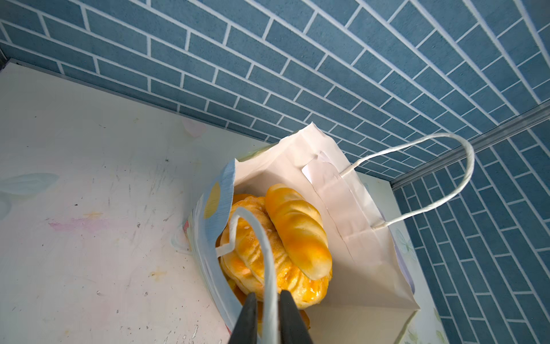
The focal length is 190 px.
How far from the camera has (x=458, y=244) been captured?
662mm

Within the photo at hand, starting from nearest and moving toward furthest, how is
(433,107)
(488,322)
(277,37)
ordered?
(277,37) < (433,107) < (488,322)

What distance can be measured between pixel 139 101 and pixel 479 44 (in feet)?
2.372

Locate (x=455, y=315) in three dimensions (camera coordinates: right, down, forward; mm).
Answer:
(626, 394, 639)

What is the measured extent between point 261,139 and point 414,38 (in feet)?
1.270

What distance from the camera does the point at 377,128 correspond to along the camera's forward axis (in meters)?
0.575

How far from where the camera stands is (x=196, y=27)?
1.125 feet

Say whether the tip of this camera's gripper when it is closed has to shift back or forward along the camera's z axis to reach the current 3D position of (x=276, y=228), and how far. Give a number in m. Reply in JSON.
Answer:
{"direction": "forward", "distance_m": 0.103}

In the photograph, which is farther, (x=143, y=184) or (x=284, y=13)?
(x=143, y=184)

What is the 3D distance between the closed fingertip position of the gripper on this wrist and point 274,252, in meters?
0.086

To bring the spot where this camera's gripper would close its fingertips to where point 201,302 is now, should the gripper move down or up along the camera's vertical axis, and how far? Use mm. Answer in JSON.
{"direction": "down", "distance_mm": 132}

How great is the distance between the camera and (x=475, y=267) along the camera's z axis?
61.8 cm

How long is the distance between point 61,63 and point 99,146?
176 mm

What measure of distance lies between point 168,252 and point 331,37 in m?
0.472

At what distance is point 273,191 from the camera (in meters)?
0.219

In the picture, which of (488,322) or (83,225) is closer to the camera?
(83,225)

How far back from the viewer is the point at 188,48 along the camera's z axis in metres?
0.370

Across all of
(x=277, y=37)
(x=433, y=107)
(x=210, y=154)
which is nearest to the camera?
(x=277, y=37)

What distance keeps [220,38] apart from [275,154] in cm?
28.9

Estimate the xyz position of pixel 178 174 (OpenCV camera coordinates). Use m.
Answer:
(-0.189, -0.026, 0.405)

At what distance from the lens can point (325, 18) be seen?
33.7 centimetres

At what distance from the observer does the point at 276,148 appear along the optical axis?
0.635ft

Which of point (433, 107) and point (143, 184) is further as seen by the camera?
point (433, 107)

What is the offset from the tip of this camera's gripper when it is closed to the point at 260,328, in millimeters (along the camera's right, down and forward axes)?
(-5, 44, 46)

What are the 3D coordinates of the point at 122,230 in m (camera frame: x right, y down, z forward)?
(-0.242, 0.066, 0.321)

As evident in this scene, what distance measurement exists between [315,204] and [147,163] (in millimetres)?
340

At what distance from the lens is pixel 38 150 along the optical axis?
31.5 cm
